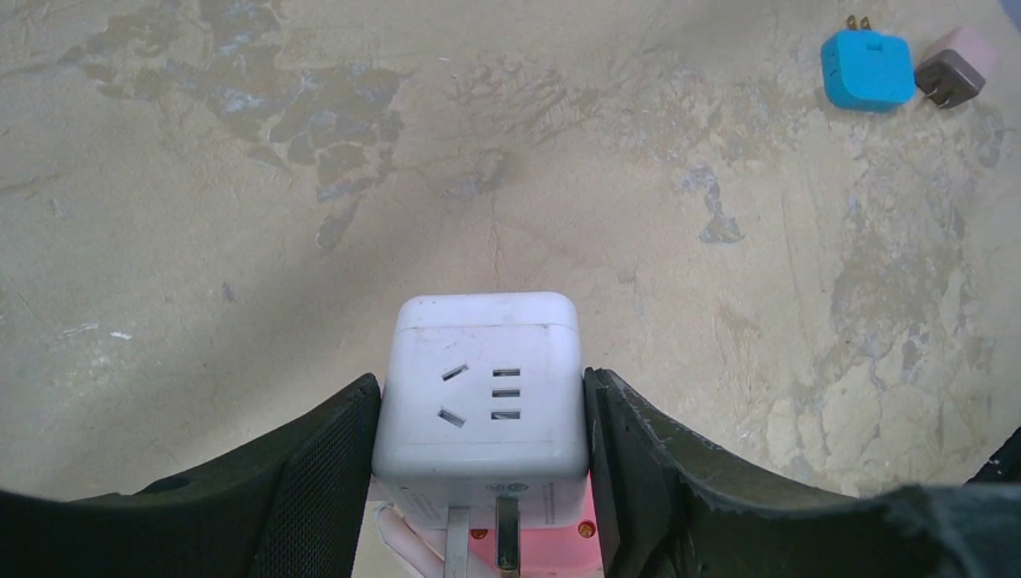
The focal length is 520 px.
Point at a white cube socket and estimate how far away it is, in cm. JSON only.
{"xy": [479, 434], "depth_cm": 13.1}
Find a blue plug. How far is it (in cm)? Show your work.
Pixel: (866, 57)
Edges: (822, 64), (912, 64)
Apparent span = 912 - 822 = 90 px
Physical span: about 6.8 cm
Distance from the camera = focal length * physical span / apparent span = 520 * 6.8 / 90 = 39.3 cm
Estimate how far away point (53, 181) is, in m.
0.261
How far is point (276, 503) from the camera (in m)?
0.079
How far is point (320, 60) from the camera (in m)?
0.301
